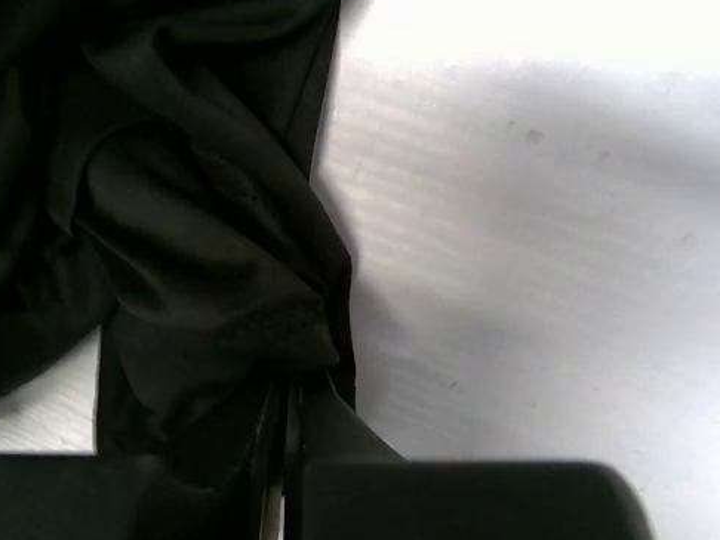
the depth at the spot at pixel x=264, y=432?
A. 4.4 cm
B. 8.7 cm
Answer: B.
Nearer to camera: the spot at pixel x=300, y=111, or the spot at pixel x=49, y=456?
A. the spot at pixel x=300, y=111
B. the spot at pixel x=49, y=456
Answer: B.
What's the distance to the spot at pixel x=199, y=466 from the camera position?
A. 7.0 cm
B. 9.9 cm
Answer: A.
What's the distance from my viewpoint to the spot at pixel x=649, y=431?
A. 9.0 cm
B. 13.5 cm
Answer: B.
